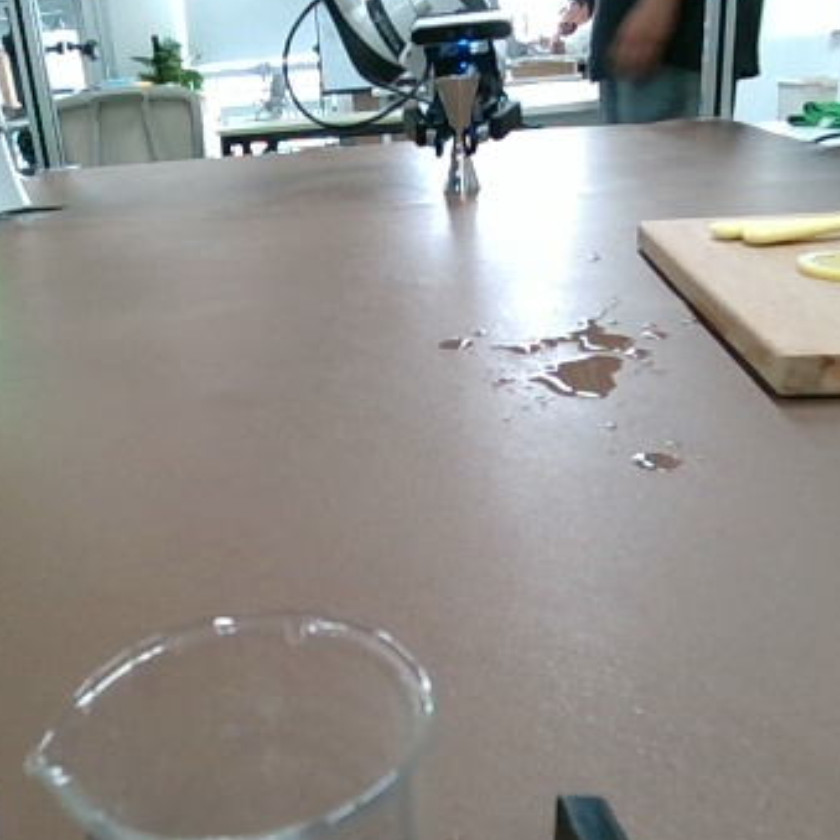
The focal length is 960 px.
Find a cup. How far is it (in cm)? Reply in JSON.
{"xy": [231, 761], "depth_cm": 19.9}
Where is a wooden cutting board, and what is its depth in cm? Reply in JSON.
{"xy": [816, 335], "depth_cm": 38.3}
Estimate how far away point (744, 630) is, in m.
0.23
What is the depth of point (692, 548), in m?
0.27
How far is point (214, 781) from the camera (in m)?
0.19
